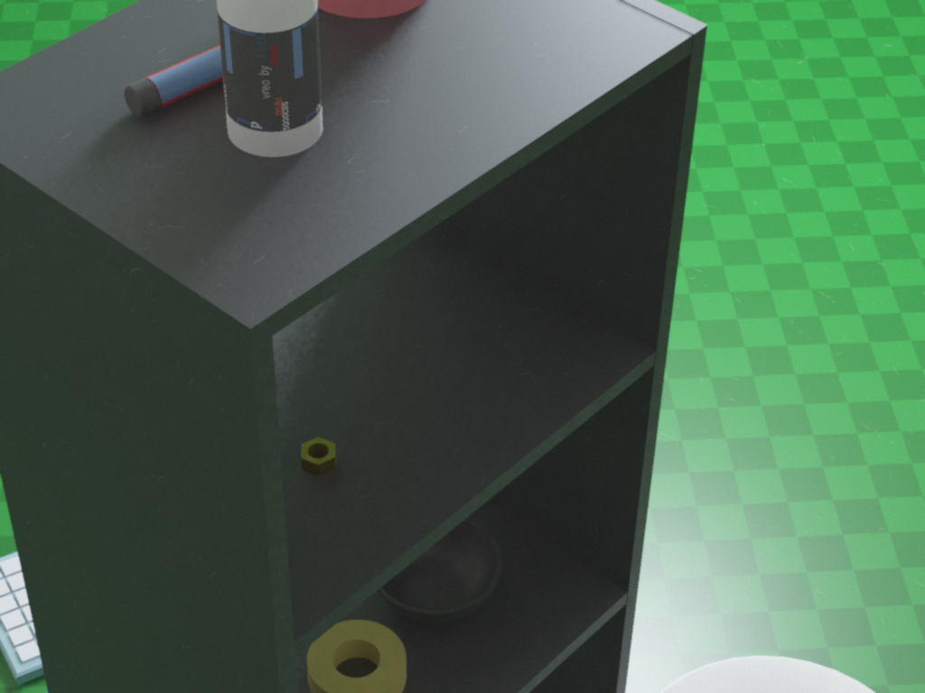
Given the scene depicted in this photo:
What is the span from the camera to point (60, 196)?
888 mm

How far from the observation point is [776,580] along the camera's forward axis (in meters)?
1.638

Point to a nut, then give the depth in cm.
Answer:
[318, 449], 108.2 cm

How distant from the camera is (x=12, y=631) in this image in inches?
61.48

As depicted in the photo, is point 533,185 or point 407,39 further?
point 533,185

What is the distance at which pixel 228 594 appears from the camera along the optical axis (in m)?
0.978

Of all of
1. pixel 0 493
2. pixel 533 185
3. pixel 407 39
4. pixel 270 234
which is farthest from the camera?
pixel 0 493

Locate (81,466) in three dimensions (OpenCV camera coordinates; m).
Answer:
(-0.209, 0.066, 1.025)

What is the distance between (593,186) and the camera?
1118 millimetres

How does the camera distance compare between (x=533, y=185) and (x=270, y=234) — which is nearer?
(x=270, y=234)

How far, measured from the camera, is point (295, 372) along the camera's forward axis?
3.728 ft

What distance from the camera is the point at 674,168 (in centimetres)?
106.2

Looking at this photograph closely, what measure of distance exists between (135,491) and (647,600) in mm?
723

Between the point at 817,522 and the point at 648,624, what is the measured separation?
20.2 cm

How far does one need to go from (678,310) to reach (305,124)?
1.037m

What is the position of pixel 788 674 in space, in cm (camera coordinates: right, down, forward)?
(26.8, 27.0, 154.1)

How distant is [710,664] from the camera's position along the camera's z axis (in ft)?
5.059

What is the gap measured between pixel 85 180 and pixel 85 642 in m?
0.377
